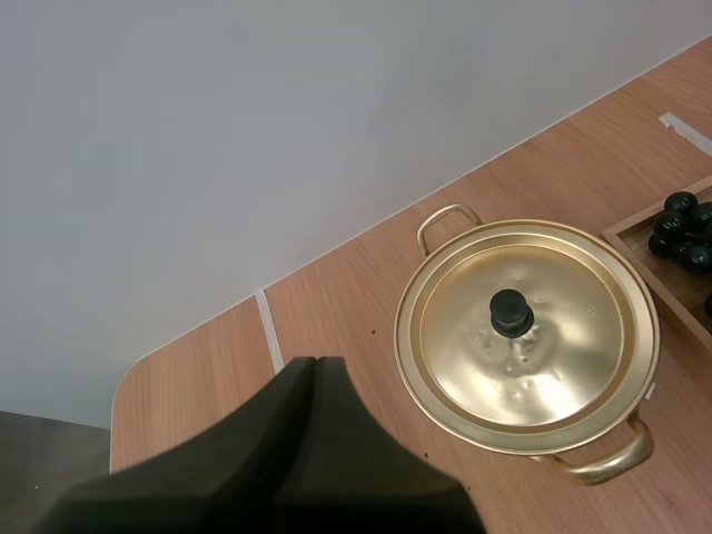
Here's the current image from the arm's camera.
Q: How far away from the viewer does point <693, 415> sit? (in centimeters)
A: 29.2 centimeters
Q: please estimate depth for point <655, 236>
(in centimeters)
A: 32.9 centimeters
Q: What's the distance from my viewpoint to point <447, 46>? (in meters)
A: 0.349 meters
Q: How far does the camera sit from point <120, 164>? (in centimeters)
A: 32.8 centimeters
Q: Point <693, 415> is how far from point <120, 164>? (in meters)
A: 0.450 meters
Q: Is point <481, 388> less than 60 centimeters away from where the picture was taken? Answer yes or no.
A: yes
